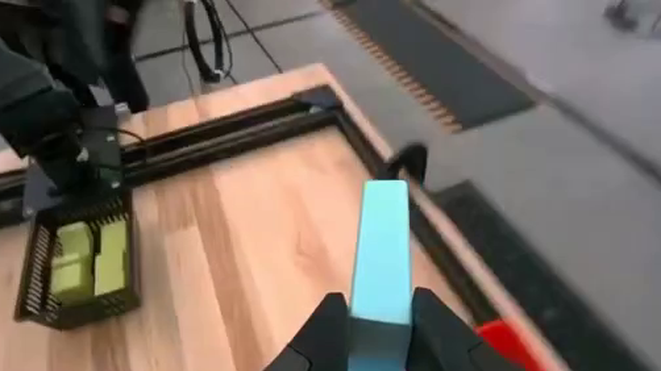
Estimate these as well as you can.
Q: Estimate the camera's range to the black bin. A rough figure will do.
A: 411 millimeters
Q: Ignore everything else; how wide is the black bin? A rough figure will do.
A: 116 millimeters
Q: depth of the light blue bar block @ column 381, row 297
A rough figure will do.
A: 98 millimeters
